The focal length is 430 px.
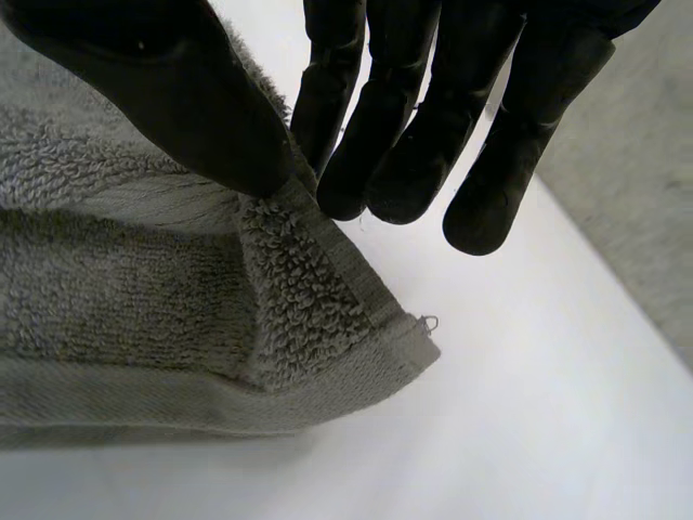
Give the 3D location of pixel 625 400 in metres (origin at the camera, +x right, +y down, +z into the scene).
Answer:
(0.254, 0.129, 0.380)

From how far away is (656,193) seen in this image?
0.468 metres

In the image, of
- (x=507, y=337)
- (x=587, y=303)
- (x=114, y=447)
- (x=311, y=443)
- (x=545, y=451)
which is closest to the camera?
(x=114, y=447)

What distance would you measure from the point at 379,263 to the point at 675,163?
0.382 metres

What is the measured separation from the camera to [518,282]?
38.0cm

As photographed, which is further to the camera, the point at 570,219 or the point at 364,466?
the point at 570,219

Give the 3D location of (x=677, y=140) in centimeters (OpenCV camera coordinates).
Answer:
(35.1, -12.2, 44.3)

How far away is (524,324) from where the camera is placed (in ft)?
1.143

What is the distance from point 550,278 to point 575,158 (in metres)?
0.181

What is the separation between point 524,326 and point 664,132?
28.7 cm

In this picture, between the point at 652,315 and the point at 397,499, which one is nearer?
the point at 397,499

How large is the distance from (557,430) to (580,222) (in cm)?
31.6

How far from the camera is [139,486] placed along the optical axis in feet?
0.486

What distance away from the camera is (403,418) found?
0.751ft

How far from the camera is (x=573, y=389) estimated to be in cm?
34.0

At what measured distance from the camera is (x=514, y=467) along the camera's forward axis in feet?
0.844

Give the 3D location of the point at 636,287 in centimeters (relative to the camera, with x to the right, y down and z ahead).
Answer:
(35.3, 3.8, 50.9)

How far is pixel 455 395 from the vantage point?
26.0 cm

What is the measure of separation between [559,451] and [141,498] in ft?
0.873

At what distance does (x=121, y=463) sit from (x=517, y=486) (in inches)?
8.54

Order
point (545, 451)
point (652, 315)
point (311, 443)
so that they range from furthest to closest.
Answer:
point (652, 315)
point (545, 451)
point (311, 443)

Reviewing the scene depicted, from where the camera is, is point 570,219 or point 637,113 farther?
point 570,219

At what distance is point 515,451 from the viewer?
0.265 m
